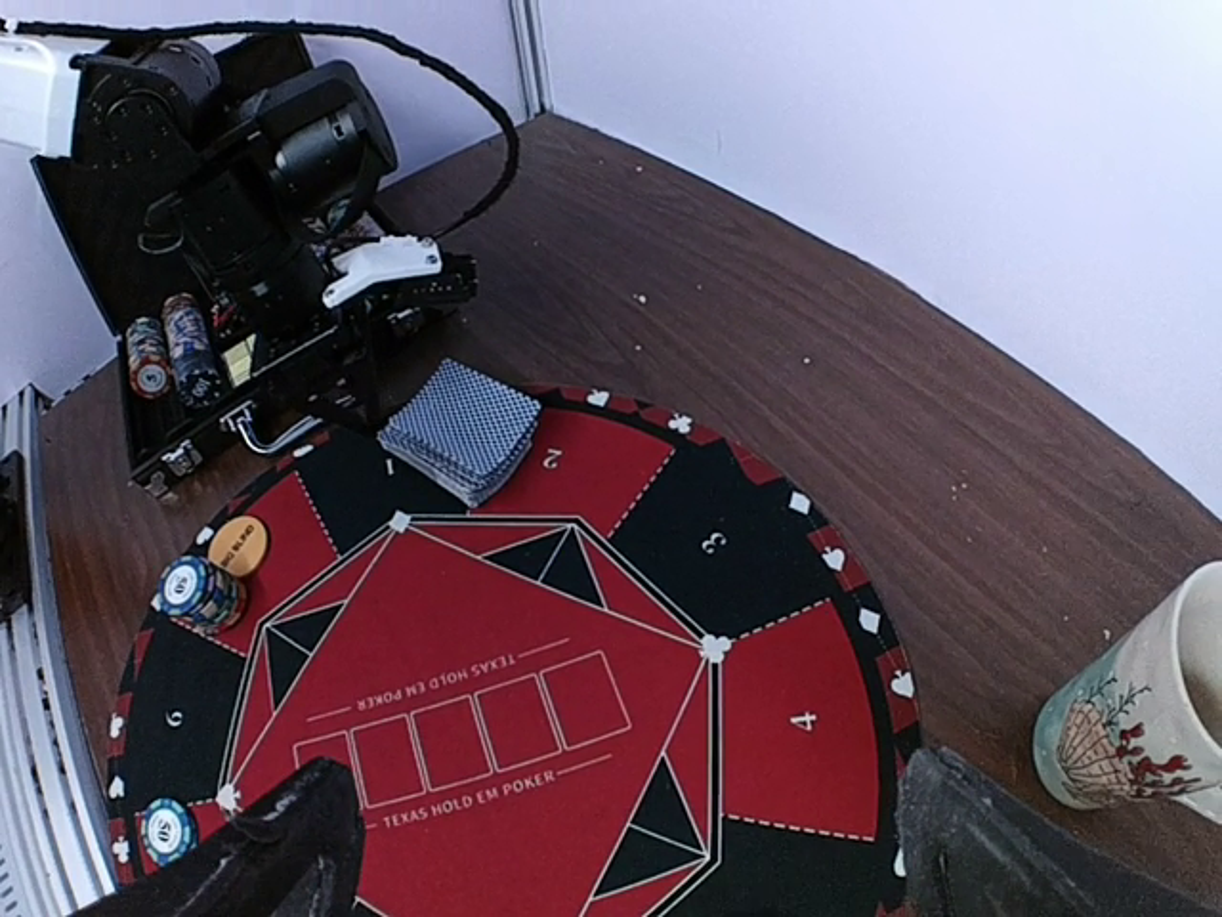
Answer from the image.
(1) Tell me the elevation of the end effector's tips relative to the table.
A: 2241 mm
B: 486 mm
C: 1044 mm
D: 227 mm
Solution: D
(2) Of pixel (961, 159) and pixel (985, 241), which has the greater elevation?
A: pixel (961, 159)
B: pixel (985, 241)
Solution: A
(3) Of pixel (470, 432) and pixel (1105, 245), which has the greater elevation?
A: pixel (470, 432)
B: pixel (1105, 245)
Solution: B
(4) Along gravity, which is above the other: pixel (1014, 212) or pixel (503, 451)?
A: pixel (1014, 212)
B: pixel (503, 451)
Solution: A
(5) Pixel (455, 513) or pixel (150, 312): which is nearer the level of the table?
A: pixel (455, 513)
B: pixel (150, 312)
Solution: A
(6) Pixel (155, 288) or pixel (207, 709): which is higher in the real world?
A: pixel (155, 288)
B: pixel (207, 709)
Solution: A
